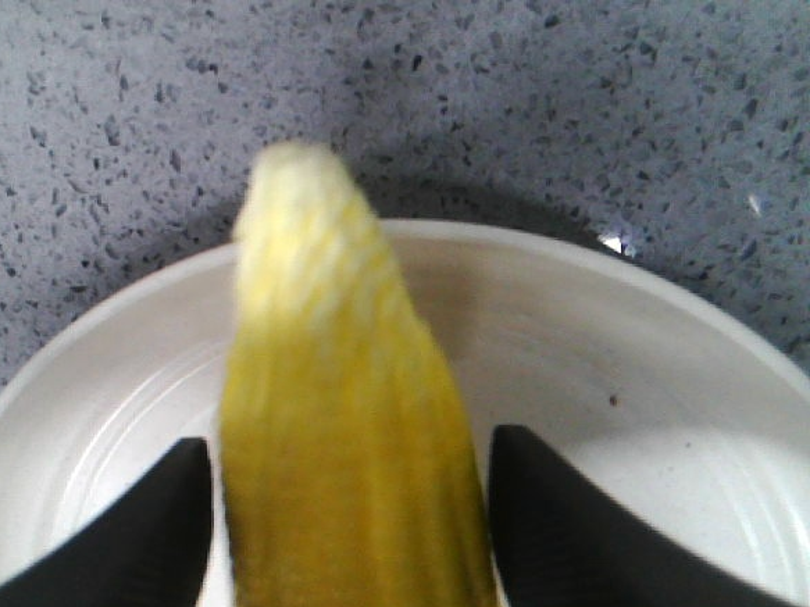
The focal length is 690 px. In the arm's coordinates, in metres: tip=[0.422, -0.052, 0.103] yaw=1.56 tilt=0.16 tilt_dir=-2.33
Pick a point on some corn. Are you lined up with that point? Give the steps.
Corn: at (354, 499)
Spot straight below the gripper: (350, 477)
Gap right in the image ≈ 0.002 m
Gap up in the image ≈ 0.005 m, after correcting for the viewing angle (in raw pixels, the point is below the landing spot)
Image right, in the arm's axes = (cos(yaw), sin(yaw)) = (cos(1.56), sin(1.56)) = (0.011, 1.000)
Image up, in the arm's axes = (-sin(yaw), cos(yaw)) = (-1.000, 0.011)
Move = gap right * image right + gap up * image up = 0.002 * (0.011, 1.000) + 0.005 * (-1.000, 0.011) = (-0.005, 0.002) m
Goal = tip + move = (0.422, -0.052) + (-0.005, 0.002) = (0.417, -0.050) m
Length of the move = sqrt((-0.005)^2 + 0.002^2) = 0.005 m
Lined up (within 0.02 m)? 0.005 < 0.02, so yes
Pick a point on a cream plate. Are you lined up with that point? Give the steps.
Cream plate: at (570, 343)
Spot straight below the gripper: (350, 477)
Gap right in the image ≈ 0.041 m
Gap up in the image ≈ 0.018 m
Image right, in the arm's axes = (cos(yaw), sin(yaw)) = (cos(1.56), sin(1.56)) = (0.011, 1.000)
Image up, in the arm's axes = (-sin(yaw), cos(yaw)) = (-1.000, 0.011)
Move = gap right * image right + gap up * image up = 0.041 * (0.011, 1.000) + 0.018 * (-1.000, 0.011) = (-0.018, 0.041) m
Goal = tip + move = (0.422, -0.052) + (-0.018, 0.041) = (0.404, -0.011) m
Length of the move = sqrt((-0.018)^2 + 0.041^2) = 0.045 m
Lined up (within 0.02 m)? 0.045 >= 0.02, so no
